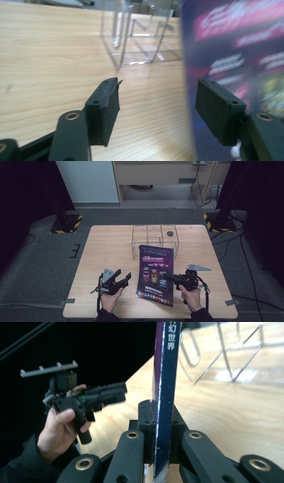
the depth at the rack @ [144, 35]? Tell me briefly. About 39.3 cm.
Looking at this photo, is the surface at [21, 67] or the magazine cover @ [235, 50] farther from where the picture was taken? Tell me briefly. The surface at [21, 67], I'd say.
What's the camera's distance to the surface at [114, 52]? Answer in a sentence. Its depth is about 30.1 cm.
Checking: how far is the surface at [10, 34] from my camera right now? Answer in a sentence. I'd say 26.4 cm.
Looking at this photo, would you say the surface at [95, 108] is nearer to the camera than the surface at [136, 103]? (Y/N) Y
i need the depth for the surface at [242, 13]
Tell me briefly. Depth: 14.8 cm.
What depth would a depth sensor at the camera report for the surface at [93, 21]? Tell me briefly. About 38.2 cm from the camera.
